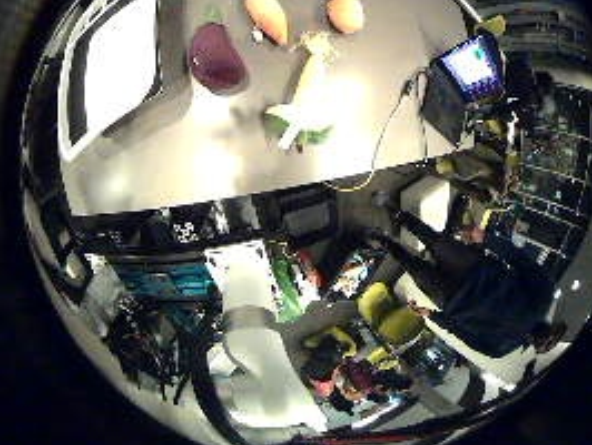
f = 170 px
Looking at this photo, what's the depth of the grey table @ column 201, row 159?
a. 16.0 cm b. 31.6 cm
b.
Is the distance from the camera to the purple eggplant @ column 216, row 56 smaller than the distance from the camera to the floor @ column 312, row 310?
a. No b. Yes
b.
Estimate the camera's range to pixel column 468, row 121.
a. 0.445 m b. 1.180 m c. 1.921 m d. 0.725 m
a.
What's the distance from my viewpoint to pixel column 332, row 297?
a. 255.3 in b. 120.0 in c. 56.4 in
c.
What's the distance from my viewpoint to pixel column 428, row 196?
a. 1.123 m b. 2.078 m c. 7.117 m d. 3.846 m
a.
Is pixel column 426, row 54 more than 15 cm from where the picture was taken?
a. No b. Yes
b.
